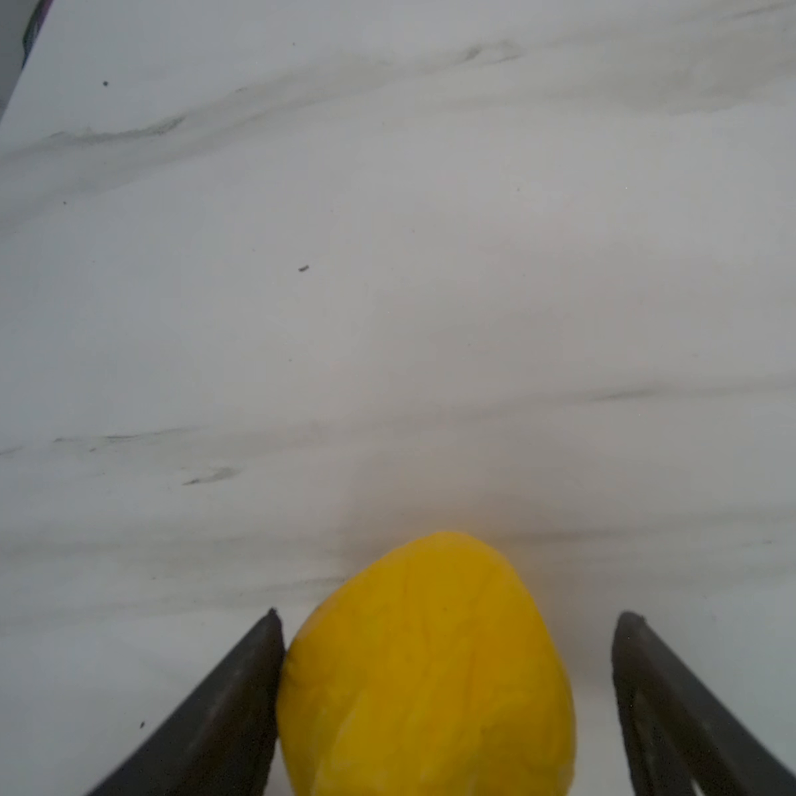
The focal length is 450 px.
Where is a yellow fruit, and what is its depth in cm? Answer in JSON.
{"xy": [424, 703], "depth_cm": 6.7}
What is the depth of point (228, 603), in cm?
12.0
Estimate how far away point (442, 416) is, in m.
0.119
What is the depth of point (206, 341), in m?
0.131
